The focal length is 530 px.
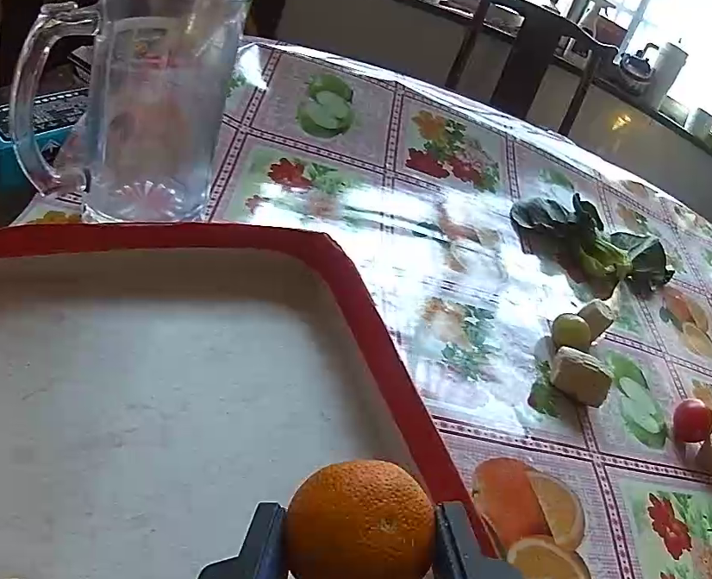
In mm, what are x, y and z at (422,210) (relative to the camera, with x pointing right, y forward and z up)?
(52, 416, 64)

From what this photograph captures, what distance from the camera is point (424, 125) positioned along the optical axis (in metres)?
0.488

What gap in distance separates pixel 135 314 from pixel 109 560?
125 millimetres

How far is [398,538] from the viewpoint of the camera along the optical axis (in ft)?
0.328

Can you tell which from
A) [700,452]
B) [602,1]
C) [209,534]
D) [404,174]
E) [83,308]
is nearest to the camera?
[209,534]

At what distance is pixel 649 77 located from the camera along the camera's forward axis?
1492mm

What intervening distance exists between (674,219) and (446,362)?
1.570ft

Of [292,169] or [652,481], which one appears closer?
[652,481]

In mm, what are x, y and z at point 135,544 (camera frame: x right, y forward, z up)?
(-79, 160, -87)

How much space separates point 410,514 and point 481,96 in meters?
1.588

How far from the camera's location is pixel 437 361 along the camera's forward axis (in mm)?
291

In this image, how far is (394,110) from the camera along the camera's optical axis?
1.586 feet

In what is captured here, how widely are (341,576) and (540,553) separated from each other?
0.507ft

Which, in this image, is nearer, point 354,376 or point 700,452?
point 354,376

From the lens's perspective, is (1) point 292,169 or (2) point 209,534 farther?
(1) point 292,169

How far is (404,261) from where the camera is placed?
14.23 inches

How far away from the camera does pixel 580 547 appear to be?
0.217m

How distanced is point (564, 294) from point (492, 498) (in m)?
0.219

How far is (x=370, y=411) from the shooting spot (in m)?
0.240

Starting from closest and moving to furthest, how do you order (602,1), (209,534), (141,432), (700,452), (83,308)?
(209,534)
(141,432)
(83,308)
(700,452)
(602,1)

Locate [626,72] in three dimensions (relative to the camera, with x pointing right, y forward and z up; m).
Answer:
(0.877, 1.500, 0.754)

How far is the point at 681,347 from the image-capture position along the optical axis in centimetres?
40.9

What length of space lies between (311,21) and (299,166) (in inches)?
52.08
